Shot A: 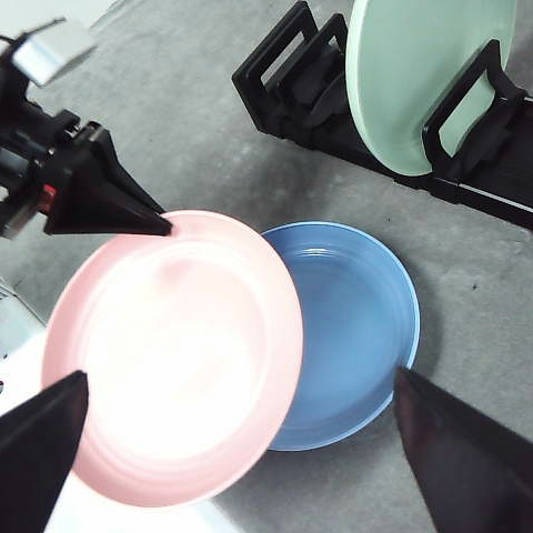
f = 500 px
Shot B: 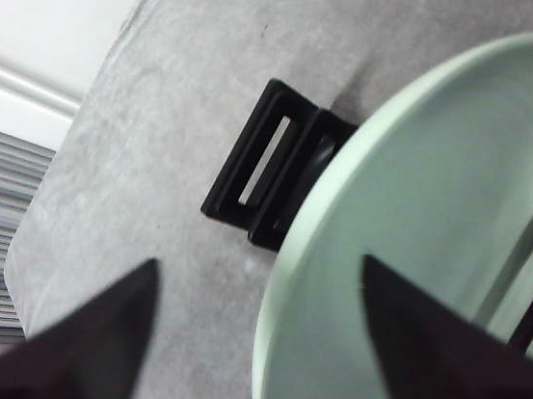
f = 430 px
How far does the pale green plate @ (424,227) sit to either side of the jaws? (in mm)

Right: 64 mm.

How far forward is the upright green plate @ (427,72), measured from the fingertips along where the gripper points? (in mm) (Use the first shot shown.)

340 mm.

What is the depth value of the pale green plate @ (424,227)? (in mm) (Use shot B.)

170 mm.

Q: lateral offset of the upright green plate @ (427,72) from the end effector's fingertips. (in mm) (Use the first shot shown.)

Right: 153 mm.

